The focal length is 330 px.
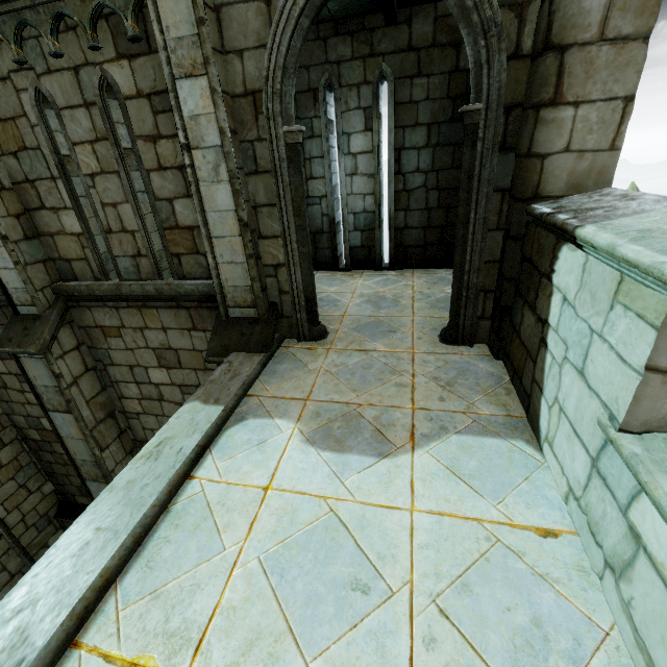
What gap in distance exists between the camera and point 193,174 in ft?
12.2

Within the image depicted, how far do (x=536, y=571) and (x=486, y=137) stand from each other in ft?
11.4

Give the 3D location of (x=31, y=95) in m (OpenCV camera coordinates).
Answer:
(-3.72, -2.94, 4.12)

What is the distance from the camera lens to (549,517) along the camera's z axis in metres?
2.16

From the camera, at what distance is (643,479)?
146 centimetres

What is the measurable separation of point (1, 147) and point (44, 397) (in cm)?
384

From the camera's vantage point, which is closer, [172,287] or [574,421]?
[574,421]

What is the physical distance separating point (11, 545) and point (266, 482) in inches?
365

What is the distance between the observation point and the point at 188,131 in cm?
355

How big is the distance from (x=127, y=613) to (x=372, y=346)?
3.28 m

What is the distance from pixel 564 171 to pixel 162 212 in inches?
181

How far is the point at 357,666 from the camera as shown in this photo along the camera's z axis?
1.60m

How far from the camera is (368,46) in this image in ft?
18.4

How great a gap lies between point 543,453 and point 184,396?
215 inches

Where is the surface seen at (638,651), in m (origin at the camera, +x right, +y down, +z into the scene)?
(1.37, 1.43, 1.50)

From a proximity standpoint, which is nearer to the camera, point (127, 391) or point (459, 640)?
point (459, 640)

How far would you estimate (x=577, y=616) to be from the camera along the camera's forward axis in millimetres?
1697

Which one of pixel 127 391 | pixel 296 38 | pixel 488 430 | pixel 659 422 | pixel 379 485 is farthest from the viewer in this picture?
pixel 127 391

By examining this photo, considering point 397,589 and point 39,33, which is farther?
point 39,33

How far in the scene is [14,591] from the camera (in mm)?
1938

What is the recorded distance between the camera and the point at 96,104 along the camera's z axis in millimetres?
4016

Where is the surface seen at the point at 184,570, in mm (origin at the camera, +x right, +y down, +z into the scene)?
(-912, 1457, 2049)

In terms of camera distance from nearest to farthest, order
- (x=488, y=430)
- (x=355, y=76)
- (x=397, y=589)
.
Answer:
(x=397, y=589) → (x=488, y=430) → (x=355, y=76)
